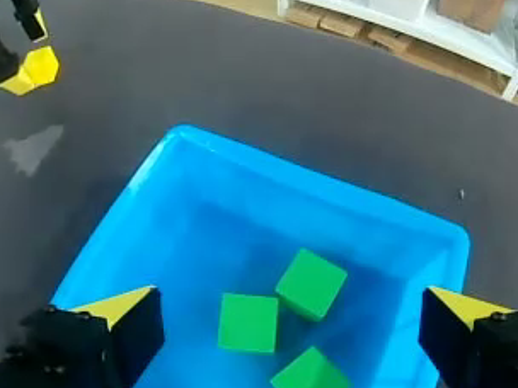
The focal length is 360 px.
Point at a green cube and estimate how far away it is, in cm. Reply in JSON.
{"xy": [310, 285], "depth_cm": 18.3}
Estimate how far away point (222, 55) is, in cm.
33.6
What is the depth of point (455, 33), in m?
1.35
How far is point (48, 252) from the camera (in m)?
0.21
